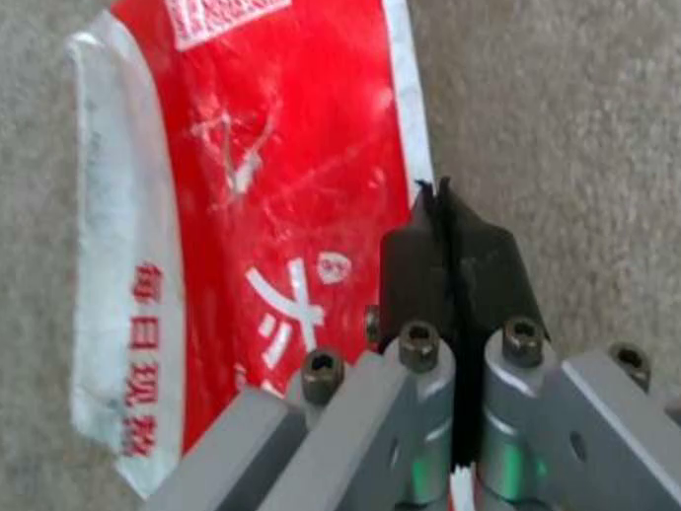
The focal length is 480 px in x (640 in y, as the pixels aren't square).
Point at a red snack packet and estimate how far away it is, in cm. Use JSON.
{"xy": [255, 155], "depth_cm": 14.2}
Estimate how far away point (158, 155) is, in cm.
11.9
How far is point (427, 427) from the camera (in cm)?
8.8
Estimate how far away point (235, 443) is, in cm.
7.0
